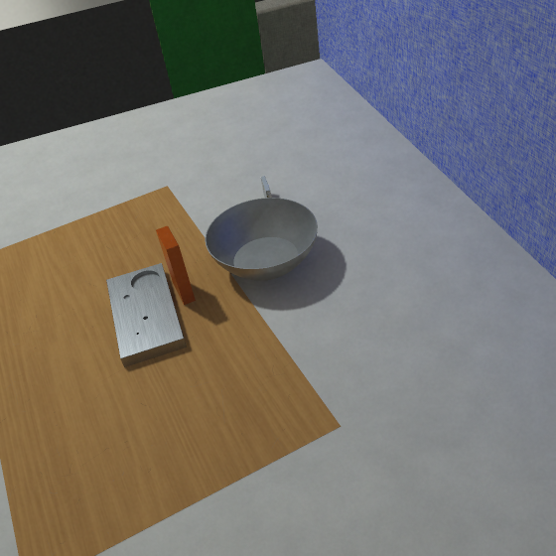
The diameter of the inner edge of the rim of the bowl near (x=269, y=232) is 0.18 meters.
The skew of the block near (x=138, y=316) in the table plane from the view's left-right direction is 72 degrees.
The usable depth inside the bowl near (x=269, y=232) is 0.06 meters.
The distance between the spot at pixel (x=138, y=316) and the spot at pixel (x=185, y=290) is 0.08 meters.
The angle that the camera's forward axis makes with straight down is 48 degrees.
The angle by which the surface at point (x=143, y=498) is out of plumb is 90 degrees.
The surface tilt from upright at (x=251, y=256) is 90 degrees.
